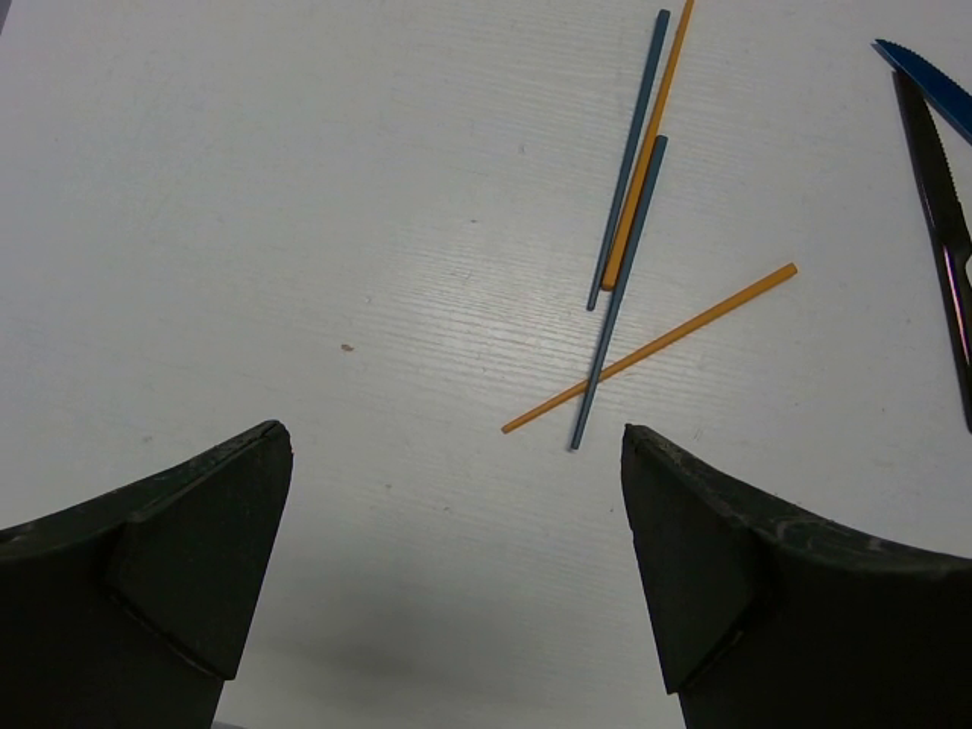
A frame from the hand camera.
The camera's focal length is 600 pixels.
How far left or right of the fingertips is the blue knife at (x=939, y=90)?
Answer:
10.9 in right
Compute the lateral displacement of the black knife at (x=933, y=175) from the center of the fingertips.
Answer:
10.5 in right
How much further along its pointing direction must the tool tip go to reach the level of the blue knife at (x=939, y=90)?
Answer:
approximately 10.5 in
